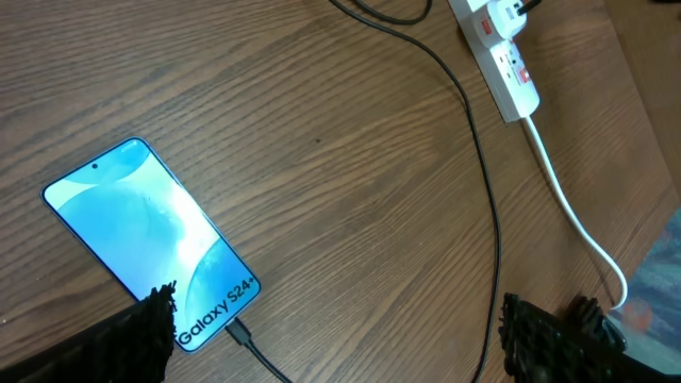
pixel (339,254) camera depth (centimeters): 33
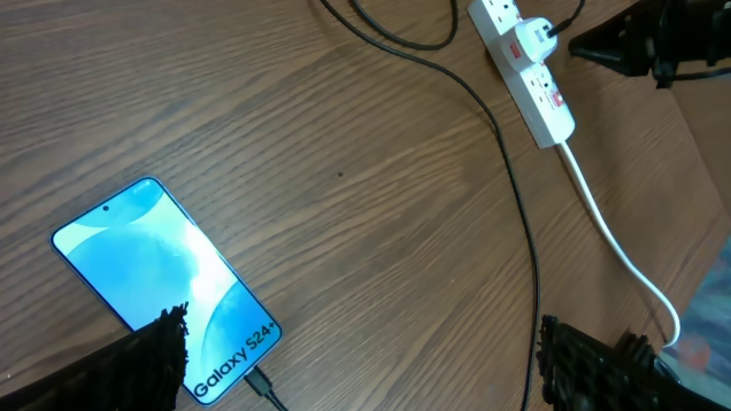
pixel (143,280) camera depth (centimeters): 25
